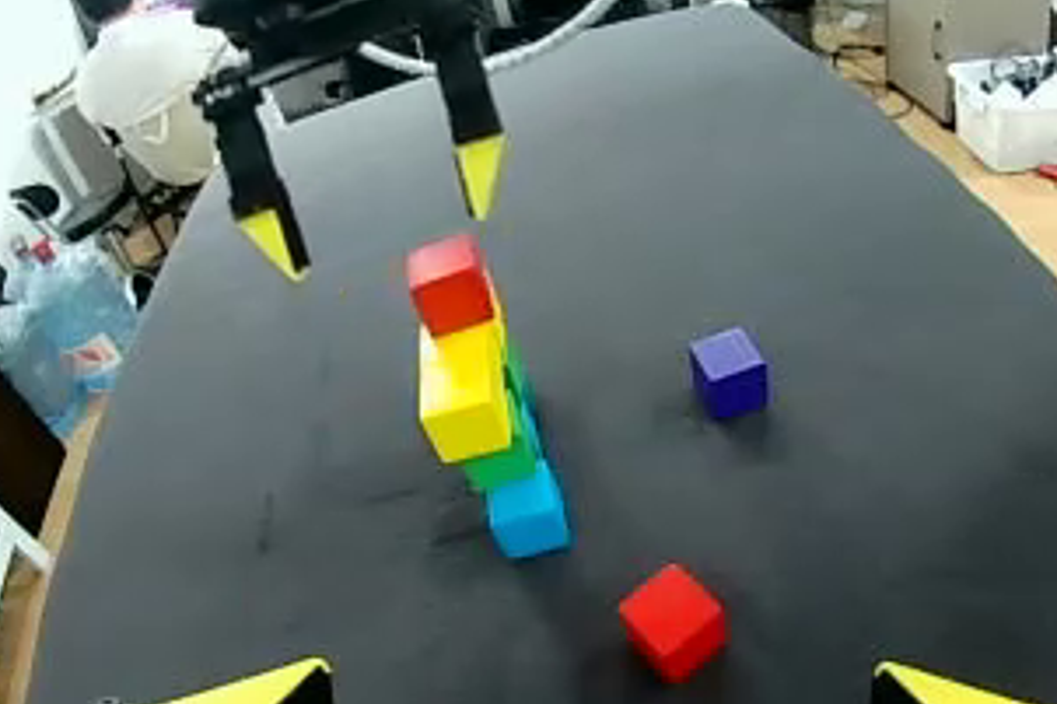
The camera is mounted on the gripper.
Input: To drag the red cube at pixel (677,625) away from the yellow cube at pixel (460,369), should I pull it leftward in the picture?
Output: No.
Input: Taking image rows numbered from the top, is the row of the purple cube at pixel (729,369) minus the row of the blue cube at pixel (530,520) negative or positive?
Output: Negative.
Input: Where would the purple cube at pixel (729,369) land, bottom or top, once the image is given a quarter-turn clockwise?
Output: Bottom.
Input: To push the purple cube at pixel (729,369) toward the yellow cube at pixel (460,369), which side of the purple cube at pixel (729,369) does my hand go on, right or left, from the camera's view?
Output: Right.
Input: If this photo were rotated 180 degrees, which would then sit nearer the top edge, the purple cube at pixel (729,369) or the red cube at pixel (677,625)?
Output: The red cube.
